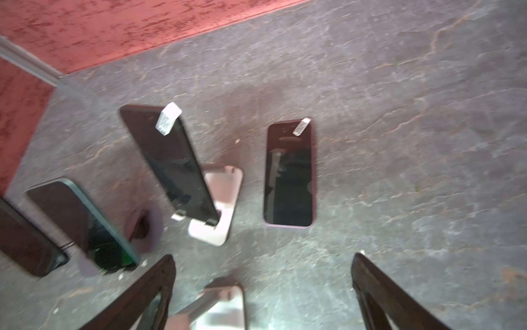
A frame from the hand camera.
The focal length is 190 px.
**Say the move that gets the fingers lined up with the small white sticker @ (171, 112).**
0.072 metres left, 0.055 metres up

**How far forward is the phone @ (289, 179), measured from the fingertips along where the gripper points?**
0.166 metres

**Looking down the gripper's axis, how far ahead of the tips is the white stand @ (224, 178)?**
0.196 metres

**What left-right shift would put the TCP in line with the phone @ (289, 179)?**
0.041 metres right

**can u tell if the white stand @ (224, 178) is left or right of gripper**
left

**Please estimate how far the small white sticker @ (171, 112) lies ahead of the gripper tips along its pointing axis.**
0.084 metres

